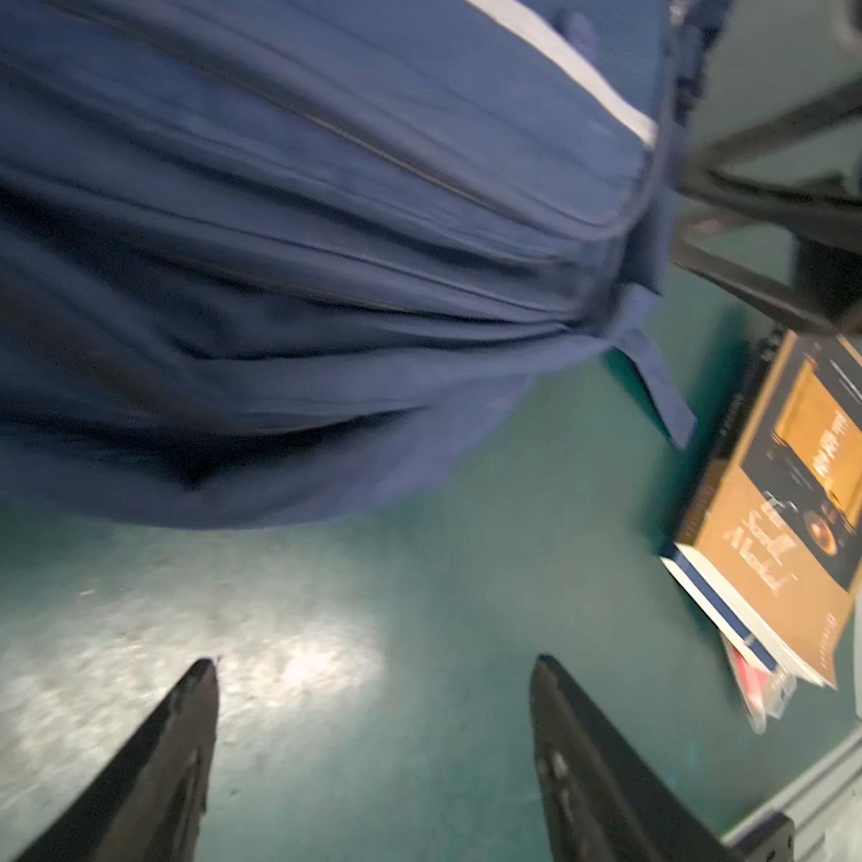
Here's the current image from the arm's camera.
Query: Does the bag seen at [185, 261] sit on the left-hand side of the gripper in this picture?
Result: Yes
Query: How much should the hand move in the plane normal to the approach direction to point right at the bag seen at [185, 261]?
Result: 4.6 cm to the left, then 6.6 cm up
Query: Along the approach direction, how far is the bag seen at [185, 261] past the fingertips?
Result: 6.5 cm
